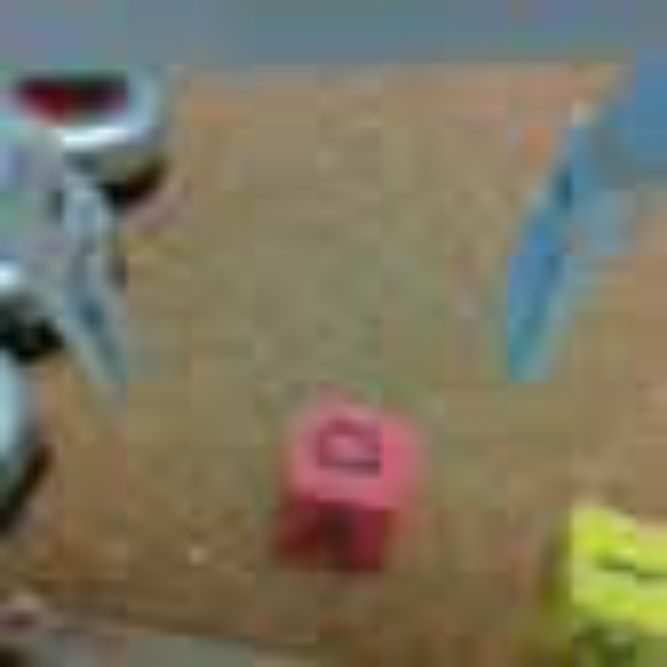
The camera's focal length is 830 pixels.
Q: Which of the spot at pixel (321, 591) and the spot at pixel (131, 154) is the camera farther from?
A: spot at pixel (131, 154)
Q: the spot at pixel (408, 242) further from lens than the spot at pixel (416, 512)
Reply YES or NO.
A: YES.
Q: Could you work out the distance between the spot at pixel (321, 591) and the spot at pixel (99, 591), in mm? Number only.
A: 67
